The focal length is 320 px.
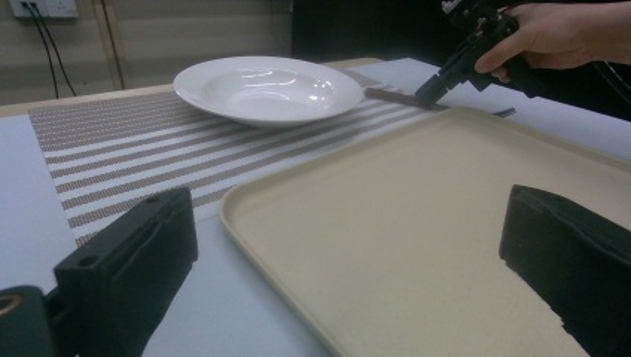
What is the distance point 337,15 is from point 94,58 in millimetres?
1002

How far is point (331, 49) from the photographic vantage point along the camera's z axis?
1505 mm

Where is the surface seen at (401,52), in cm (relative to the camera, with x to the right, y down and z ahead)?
(30.6, -45.2, 115.5)

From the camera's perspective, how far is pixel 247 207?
9.33 inches

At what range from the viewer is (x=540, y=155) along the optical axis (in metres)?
0.353

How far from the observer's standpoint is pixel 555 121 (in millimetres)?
459

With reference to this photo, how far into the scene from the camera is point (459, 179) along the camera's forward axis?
0.298m

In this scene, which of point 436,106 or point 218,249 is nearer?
point 218,249

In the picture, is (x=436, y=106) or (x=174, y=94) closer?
(x=174, y=94)

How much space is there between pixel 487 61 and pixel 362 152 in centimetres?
19.8

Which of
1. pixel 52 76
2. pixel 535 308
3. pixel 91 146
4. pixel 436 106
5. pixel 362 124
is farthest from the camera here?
pixel 52 76

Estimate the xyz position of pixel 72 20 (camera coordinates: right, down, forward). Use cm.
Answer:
(-87.6, -57.2, 115.3)

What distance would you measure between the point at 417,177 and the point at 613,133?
0.351 metres

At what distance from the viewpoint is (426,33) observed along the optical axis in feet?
3.313

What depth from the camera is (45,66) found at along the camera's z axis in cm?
114.7

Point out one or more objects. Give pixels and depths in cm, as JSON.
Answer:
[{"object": "cream rectangular plastic tray", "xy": [417, 223], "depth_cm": 24.1}]

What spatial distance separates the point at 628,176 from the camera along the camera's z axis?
0.328m

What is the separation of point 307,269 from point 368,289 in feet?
0.123
